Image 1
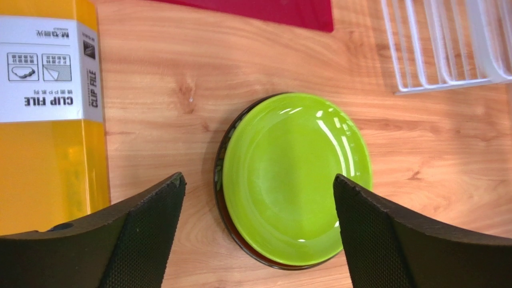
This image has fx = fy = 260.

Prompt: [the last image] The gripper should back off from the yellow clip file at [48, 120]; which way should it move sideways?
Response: right

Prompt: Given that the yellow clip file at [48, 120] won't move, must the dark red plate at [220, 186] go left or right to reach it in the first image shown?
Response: left

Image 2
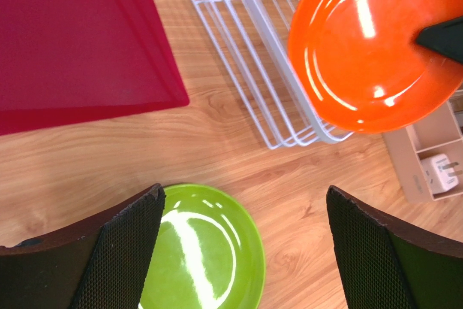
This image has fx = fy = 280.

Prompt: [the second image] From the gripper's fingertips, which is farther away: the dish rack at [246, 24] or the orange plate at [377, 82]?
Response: dish rack

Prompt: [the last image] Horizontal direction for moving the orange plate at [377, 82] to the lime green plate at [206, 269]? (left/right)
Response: left

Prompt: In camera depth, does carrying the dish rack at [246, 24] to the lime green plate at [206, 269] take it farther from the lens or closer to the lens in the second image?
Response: closer

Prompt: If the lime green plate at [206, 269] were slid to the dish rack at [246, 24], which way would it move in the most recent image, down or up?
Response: up

